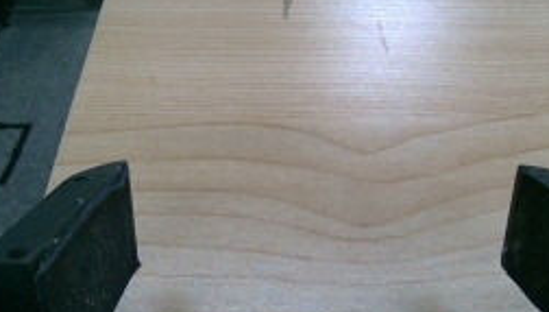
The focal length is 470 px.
is the spot at column 25, row 108 closer than 200 centimetres to the camera
Write 1 for yes and 0 for no.

1

Distance from camera: which is greater, the spot at column 458, row 31 or the spot at column 510, row 147?

The spot at column 458, row 31.

Estimate depth: the spot at column 75, row 254.

Around 7.1 centimetres.

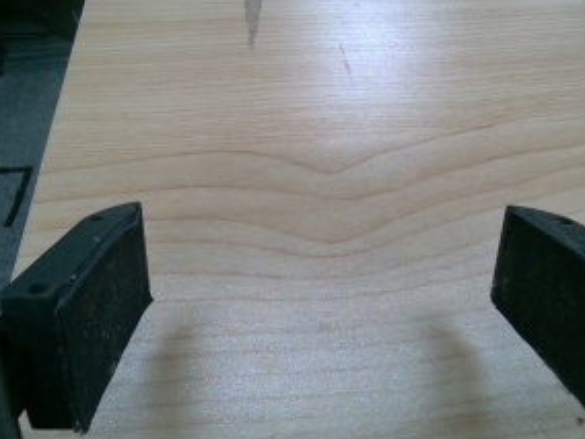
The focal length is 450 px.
is the spot at column 454, row 423 closer than 20 centimetres to the camera
Write 1 for yes and 0 for no.

1

Distance from camera: which is greater, the spot at column 318, row 376 or the spot at column 89, row 194?

The spot at column 89, row 194.

Estimate depth: the spot at column 198, row 149.

Around 14.5 centimetres.

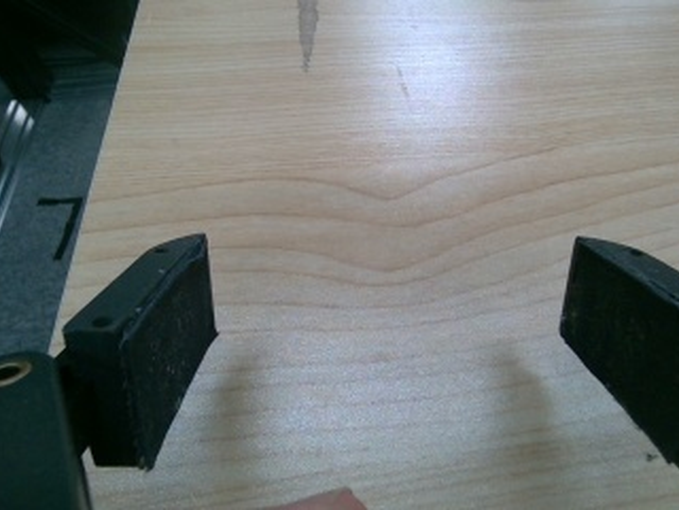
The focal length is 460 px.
is the spot at column 332, row 228 closer than 7 centimetres to the camera
Write 1 for yes and 0 for no.

0

Distance from camera: which is greater, the spot at column 616, row 389 or the spot at column 467, row 366?

The spot at column 467, row 366.

Estimate depth: the spot at column 520, row 279.

Around 12.3 centimetres.

